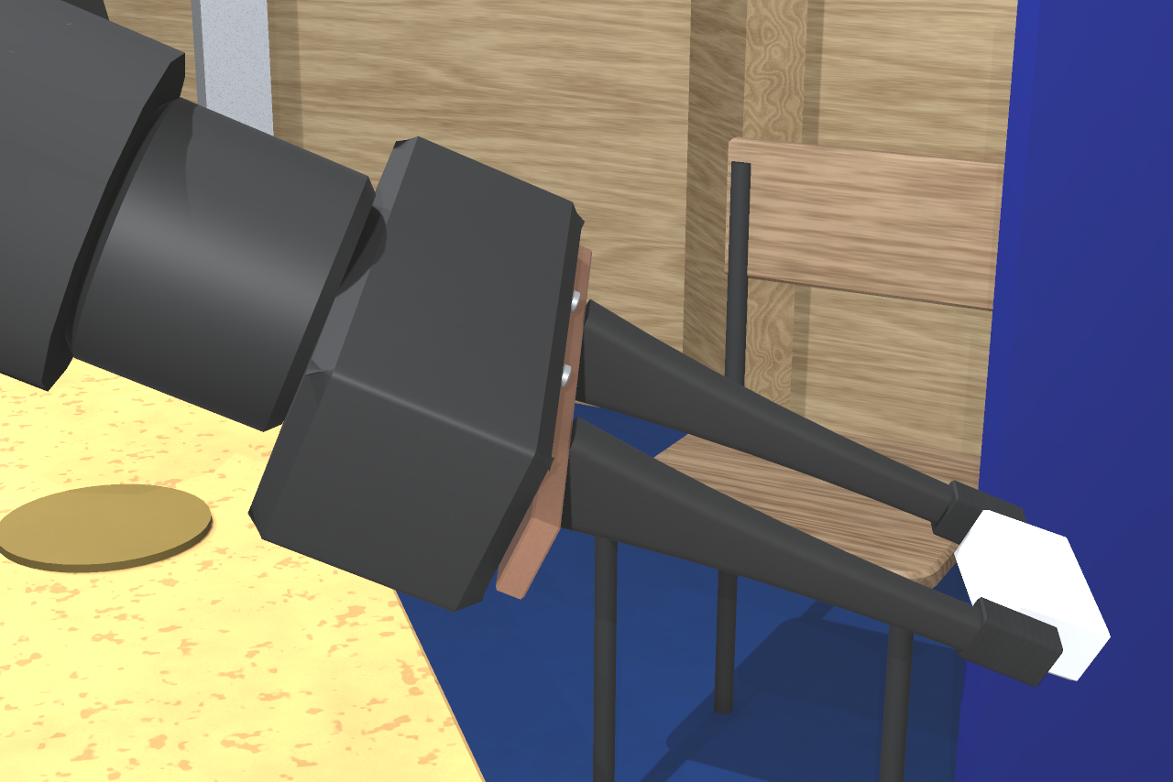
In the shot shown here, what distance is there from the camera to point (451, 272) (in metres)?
0.373

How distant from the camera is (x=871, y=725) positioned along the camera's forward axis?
2.577 meters

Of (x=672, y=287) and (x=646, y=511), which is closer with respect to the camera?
(x=646, y=511)

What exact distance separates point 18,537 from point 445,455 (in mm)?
552

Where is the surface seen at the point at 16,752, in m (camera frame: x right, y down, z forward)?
(-0.208, 0.132, 0.646)

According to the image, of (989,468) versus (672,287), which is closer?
(989,468)

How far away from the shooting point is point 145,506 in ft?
2.826

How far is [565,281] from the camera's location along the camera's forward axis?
0.395 metres

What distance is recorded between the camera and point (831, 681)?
2.706 m

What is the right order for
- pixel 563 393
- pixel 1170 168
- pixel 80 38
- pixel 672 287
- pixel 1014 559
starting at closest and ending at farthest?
pixel 80 38 < pixel 563 393 < pixel 1014 559 < pixel 1170 168 < pixel 672 287

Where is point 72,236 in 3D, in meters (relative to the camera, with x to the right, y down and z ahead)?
(-0.098, -0.029, 0.337)

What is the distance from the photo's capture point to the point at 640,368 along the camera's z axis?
410 mm

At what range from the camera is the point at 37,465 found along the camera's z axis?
3.036 ft

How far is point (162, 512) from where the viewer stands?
0.855m

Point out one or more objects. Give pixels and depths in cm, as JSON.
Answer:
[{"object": "coaster", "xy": [104, 527], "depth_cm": 83.6}]

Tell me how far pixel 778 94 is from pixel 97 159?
10.141 feet

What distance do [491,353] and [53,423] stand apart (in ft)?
2.281

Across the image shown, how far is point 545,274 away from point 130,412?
0.666m
